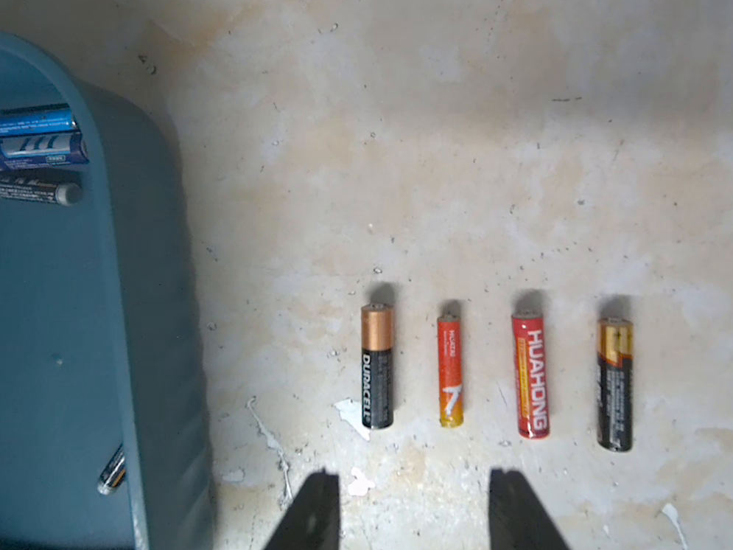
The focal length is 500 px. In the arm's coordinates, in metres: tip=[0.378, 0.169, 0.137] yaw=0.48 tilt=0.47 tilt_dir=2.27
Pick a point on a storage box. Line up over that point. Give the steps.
Storage box: at (172, 284)
Where the gripper would land: (431, 343)
Error right in the picture ~ -0.104 m
Error up in the picture ~ 0.025 m
Picture right, in the arm's axes = (cos(yaw), sin(yaw)) = (cos(0.48), sin(0.48)) = (0.887, 0.462)
Picture up, in the arm's axes = (-sin(yaw), cos(yaw)) = (-0.462, 0.887)
Move = error right * picture right + error up * picture up = -0.104 * (0.887, 0.462) + 0.025 * (-0.462, 0.887) = (-0.104, -0.026) m
Target = tip + move = (0.378, 0.169) + (-0.104, -0.026) = (0.274, 0.143) m
Length of the move = sqrt((-0.104)**2 + (-0.026)**2) = 0.107 m
Lined up already (within 0.02 m)? 0.107 >= 0.02, so no
